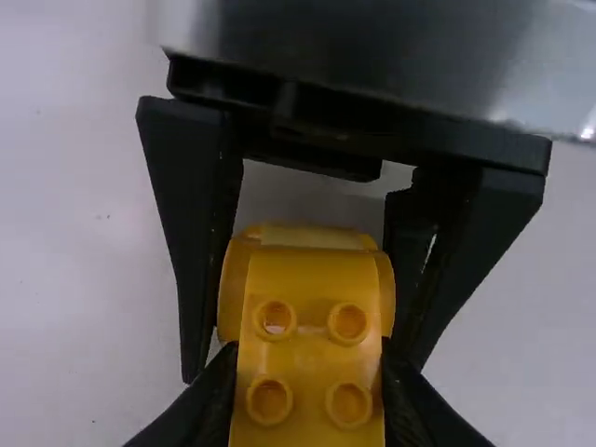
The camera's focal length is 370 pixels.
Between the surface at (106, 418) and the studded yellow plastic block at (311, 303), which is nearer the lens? studded yellow plastic block at (311, 303)
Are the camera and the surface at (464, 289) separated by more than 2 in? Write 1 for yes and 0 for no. 1
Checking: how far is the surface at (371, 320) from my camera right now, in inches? 3.3
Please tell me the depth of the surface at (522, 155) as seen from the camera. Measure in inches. 3.4
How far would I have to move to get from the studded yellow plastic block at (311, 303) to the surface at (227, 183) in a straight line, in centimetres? 3.6
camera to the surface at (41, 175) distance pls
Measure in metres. 0.151
